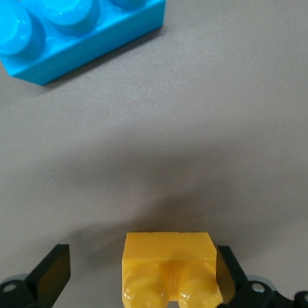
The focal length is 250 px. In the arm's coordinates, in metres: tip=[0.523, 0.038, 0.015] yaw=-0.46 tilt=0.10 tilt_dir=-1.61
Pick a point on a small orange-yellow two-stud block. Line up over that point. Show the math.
Small orange-yellow two-stud block: at (169, 270)
Where the gripper would land: (144, 250)
Error right in the image ≈ 0.015 m
Error up in the image ≈ -0.004 m
Image right, in the arm's axes = (cos(yaw), sin(yaw)) = (cos(-0.46), sin(-0.46)) = (0.896, -0.444)
Image up, in the arm's axes = (-sin(yaw), cos(yaw)) = (0.444, 0.896)
Move = error right * image right + error up * image up = 0.015 * (0.896, -0.444) + (-0.004) * (0.444, 0.896) = (0.012, -0.010) m
New position = tip + move = (0.523, 0.038) + (0.012, -0.010) = (0.535, 0.028) m
Distance to move = sqrt(0.012^2 + (-0.010)^2) = 0.016 m
Lined up already (within 0.02 m)? 0.016 < 0.02, so yes
